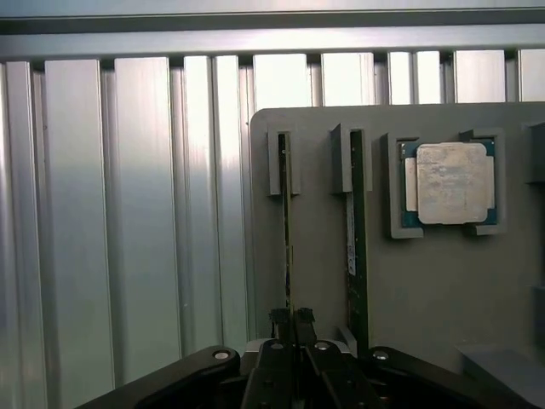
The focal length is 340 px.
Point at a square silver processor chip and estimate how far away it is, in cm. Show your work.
Position in the image: (452, 184)
Edges: (453, 142), (453, 224)
Size in the image = 224 - 142 = 82 px
True size ≈ 4.3 cm
Distance from the camera = focal length · true size / size in the image = 340 · 4.3 / 82 = 17.8 cm
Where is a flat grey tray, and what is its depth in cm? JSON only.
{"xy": [426, 289], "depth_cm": 18.9}
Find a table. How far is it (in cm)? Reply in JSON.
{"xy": [127, 214], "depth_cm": 19.4}
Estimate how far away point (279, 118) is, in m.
0.187
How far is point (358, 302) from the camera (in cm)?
17.3
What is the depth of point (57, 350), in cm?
19.3
